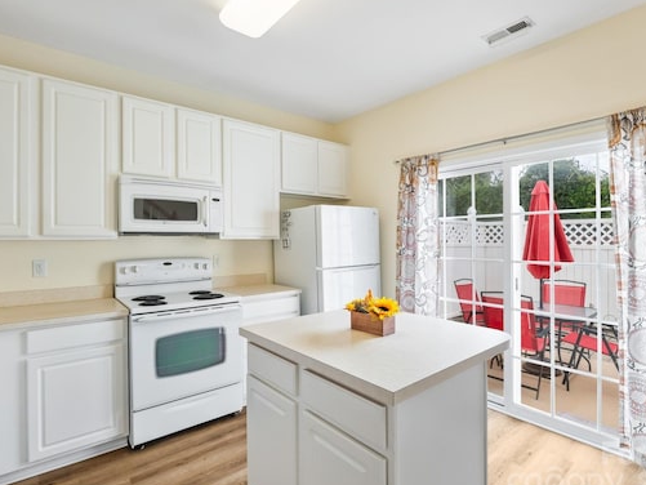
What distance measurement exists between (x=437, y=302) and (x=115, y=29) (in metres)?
3.04

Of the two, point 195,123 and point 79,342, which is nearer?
point 79,342

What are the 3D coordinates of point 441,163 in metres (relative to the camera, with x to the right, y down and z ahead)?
(1.01, -0.67, 3.09)

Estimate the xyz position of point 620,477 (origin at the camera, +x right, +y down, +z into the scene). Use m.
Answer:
(1.63, 1.29, 2.00)

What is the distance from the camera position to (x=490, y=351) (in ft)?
4.77

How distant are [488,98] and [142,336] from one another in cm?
297

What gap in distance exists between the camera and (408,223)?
3230mm

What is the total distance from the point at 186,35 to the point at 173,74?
630 millimetres

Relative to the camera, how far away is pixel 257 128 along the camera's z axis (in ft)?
10.5

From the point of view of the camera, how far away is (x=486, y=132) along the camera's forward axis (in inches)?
110

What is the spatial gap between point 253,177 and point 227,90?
82cm

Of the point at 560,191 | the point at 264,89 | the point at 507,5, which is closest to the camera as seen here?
the point at 507,5

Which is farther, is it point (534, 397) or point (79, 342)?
point (534, 397)

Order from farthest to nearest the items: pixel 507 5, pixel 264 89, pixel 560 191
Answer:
pixel 264 89, pixel 560 191, pixel 507 5

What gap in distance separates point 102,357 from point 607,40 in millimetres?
3617

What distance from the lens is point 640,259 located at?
6.71 feet

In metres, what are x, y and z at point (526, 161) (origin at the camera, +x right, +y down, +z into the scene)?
(1.46, -0.58, 2.62)

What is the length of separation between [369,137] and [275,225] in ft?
4.46

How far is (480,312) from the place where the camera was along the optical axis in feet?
9.73

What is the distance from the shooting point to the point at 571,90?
2.36 metres

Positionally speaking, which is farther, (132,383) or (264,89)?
(264,89)

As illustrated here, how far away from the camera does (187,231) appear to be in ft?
9.26

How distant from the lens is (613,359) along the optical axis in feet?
7.79
